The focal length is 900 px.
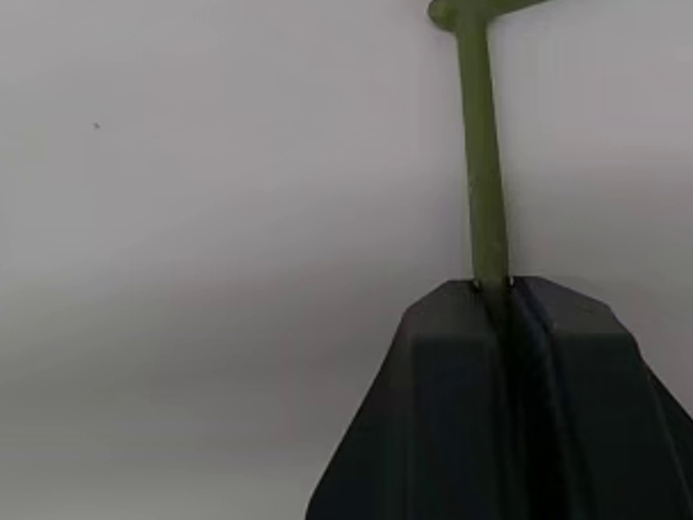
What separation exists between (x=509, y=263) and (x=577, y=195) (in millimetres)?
11

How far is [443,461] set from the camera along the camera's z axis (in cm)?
6.6

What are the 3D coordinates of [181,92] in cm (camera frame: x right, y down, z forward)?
(-1.9, -1.9, 10.4)

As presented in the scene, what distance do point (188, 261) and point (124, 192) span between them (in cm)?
1.1

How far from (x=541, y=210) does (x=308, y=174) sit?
0.027 metres

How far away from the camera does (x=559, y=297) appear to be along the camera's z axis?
8.6 centimetres

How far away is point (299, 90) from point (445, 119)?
1.7 centimetres

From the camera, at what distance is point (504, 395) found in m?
0.073

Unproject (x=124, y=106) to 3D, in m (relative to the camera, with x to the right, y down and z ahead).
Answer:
(-0.025, -0.018, 0.104)

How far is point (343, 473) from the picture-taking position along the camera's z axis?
6.9 centimetres

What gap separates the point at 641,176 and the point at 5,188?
2.85 inches

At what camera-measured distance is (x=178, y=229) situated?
10.2cm

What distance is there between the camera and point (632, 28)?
0.106 meters

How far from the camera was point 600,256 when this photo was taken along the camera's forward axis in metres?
0.102

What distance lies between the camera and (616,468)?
6.5 cm

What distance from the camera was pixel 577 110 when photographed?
4.11 inches

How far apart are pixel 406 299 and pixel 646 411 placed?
37 mm

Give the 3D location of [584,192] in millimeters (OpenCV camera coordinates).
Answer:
(28, -8, 103)
